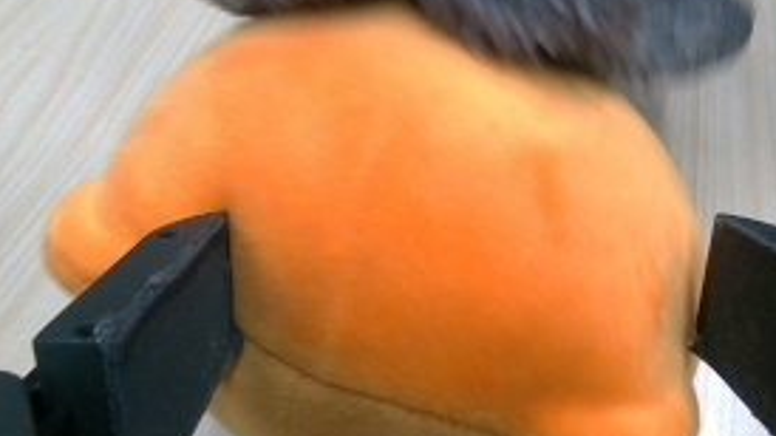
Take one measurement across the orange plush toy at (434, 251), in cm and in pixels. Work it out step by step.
Physical span: about 9.2 cm
Edges: (143, 117), (690, 370)
Apparent span = sqrt((690 - 143)^2 + (370 - 117)^2) = 603 px
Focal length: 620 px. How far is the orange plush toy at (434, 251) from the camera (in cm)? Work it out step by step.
Depth = focal length * physical span / apparent span = 620 * 9.2 / 603 = 9.5 cm
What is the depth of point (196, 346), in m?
0.078
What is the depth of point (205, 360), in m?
0.081
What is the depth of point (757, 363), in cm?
8.6
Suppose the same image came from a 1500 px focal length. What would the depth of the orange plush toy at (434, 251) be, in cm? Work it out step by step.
Depth = focal length * physical span / apparent span = 1500 * 9.2 / 603 = 22.9 cm
